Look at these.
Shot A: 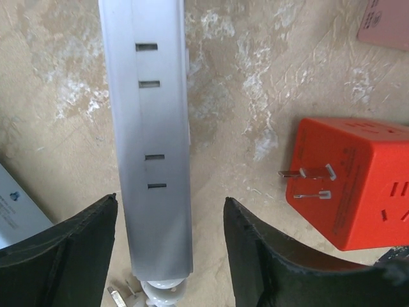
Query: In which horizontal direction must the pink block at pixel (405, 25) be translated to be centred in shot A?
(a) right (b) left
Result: b
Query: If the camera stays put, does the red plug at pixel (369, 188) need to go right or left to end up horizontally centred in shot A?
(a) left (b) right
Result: a
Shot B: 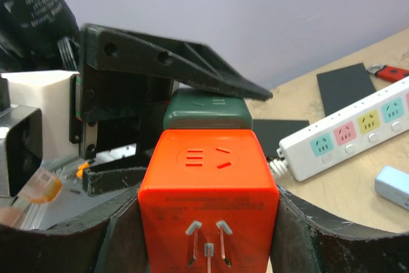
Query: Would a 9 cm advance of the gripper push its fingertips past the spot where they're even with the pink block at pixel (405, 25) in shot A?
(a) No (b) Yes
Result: b
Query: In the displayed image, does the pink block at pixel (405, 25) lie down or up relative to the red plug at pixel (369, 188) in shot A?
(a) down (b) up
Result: b
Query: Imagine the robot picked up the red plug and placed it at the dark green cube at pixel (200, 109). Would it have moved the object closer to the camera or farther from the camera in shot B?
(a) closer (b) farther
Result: b
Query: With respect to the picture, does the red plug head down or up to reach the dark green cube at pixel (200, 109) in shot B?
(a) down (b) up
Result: b
